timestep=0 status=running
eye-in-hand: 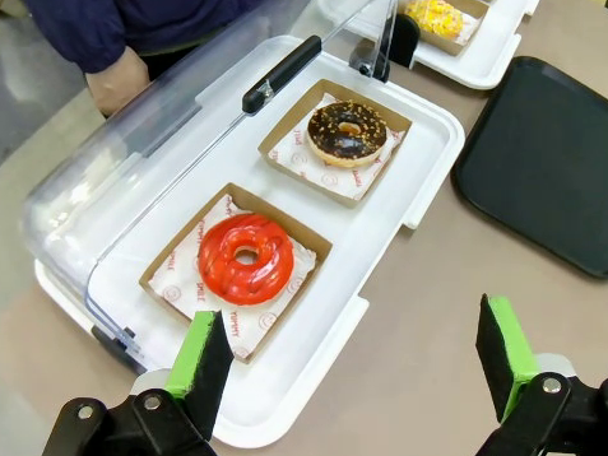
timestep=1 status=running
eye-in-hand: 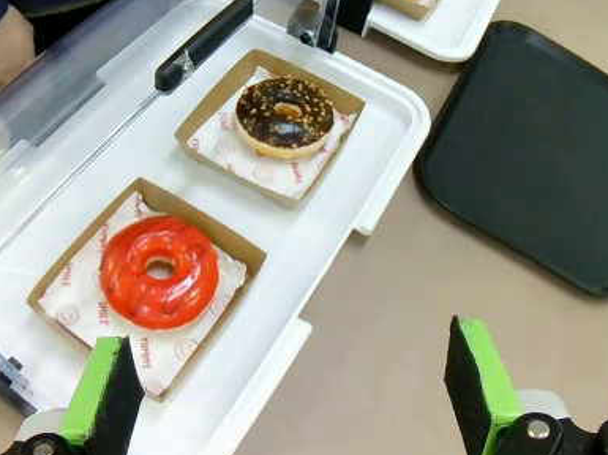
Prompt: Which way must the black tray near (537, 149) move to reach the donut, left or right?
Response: left

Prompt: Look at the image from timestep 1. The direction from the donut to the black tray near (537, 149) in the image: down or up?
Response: up

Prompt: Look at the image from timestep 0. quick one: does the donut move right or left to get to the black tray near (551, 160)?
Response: right

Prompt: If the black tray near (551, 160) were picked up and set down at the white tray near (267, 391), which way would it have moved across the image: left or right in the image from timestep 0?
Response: left

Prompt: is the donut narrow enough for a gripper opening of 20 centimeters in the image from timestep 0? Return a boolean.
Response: true

